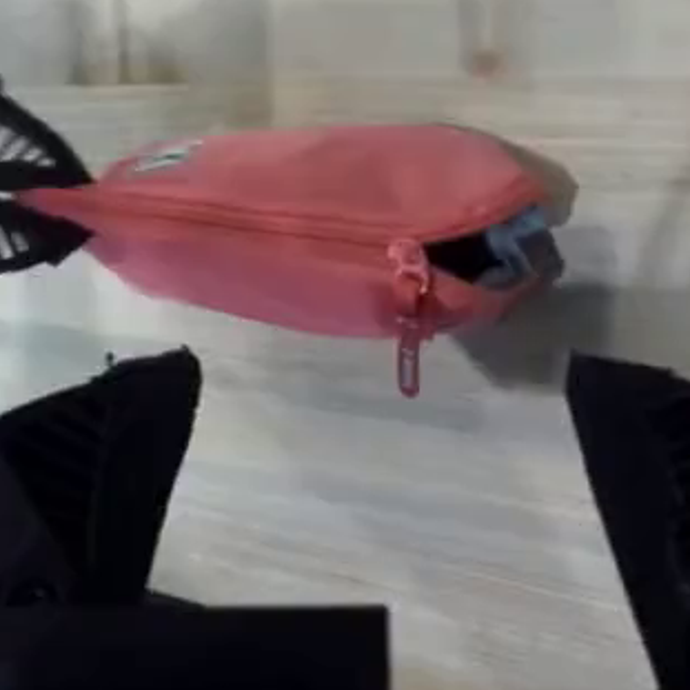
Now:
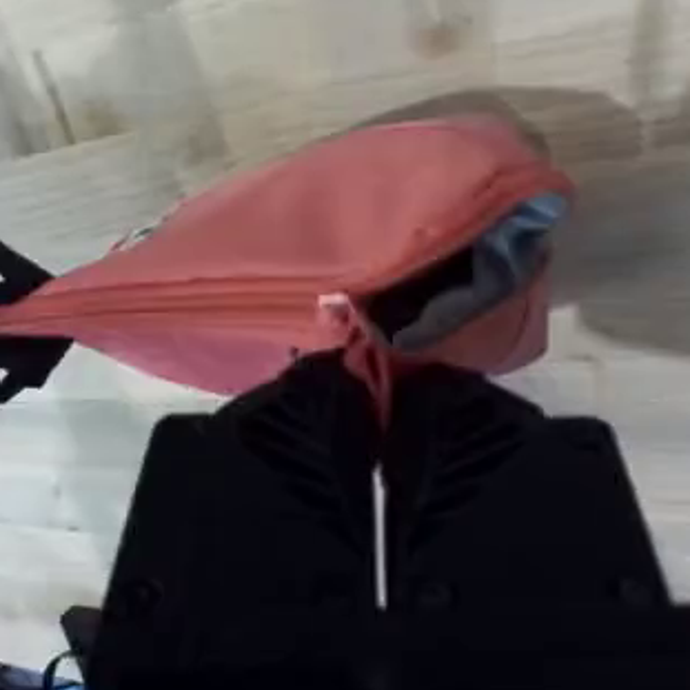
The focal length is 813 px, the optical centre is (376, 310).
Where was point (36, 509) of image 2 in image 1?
out of view
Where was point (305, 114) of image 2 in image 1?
[352, 101]
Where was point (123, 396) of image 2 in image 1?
[88, 324]
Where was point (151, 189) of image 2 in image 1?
[189, 140]
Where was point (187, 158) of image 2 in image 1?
[230, 118]
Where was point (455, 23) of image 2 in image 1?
[501, 53]
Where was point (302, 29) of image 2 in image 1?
[371, 30]
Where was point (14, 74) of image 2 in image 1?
[89, 12]
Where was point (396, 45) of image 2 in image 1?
[448, 61]
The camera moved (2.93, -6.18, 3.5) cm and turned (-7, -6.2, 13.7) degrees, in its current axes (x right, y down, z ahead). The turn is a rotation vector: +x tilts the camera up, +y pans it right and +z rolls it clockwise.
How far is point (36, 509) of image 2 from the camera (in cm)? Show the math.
Same point in image 1: out of view, so can't triangulate
Depth by eye ≈ 52.4 cm
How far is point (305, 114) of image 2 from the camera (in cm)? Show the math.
Same point in image 1: (352, 101)
Lens distortion: small
With the camera's turn undone = (352, 101) rotated by (7, 6.2, -13.7) degrees = (377, -6)
Disparity in y = -6 - 114 = -120 px
Pixels from centre = -6 - 310 = -316 px
Depth = (focal length * move down - pixels from centre * move ahead) / disparity = (813 * (-6.18) - (-316) * 3.5) / (-120) = (-5024.34 - (-1106)) / (-120) = -3918.34 / (-120) = 32.7 cm
